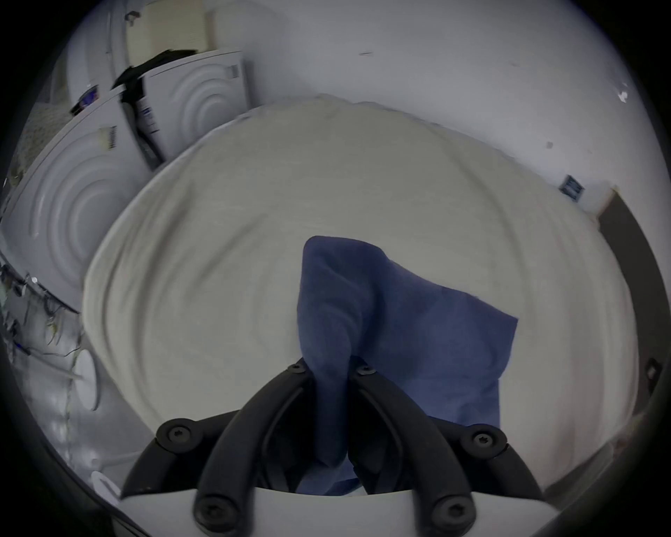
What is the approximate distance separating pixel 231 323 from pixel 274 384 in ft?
0.497

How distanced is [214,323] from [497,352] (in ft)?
1.099

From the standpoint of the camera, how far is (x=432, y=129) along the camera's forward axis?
0.558 m

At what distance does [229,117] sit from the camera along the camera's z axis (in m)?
0.685

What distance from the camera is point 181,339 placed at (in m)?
0.180

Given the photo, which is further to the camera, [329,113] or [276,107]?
[276,107]

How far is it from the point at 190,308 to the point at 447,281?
32.3 centimetres

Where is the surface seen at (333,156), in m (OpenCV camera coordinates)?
(-0.005, -0.234, 0.369)

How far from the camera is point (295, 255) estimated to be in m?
0.242

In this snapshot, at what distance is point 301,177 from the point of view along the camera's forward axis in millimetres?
326

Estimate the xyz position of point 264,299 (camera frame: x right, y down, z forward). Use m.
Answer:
(-0.080, 0.033, 0.213)

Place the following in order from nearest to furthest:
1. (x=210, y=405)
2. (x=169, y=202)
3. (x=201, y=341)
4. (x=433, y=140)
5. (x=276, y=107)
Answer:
(x=210, y=405), (x=201, y=341), (x=169, y=202), (x=433, y=140), (x=276, y=107)

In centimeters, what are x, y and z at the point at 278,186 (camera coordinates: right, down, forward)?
(-9.9, -14.3, 31.4)

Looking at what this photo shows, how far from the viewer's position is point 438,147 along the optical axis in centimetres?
44.8

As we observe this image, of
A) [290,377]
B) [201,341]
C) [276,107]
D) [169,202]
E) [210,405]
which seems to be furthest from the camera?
[276,107]

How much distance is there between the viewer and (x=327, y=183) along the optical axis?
31.7cm

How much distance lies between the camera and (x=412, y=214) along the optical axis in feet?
0.936

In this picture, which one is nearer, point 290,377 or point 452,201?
point 290,377

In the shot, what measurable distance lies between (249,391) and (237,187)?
0.323m

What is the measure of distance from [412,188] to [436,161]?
0.168 metres

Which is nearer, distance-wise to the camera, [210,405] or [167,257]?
[210,405]

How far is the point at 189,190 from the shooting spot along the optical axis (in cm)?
32.2

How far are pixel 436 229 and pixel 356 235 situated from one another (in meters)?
0.124
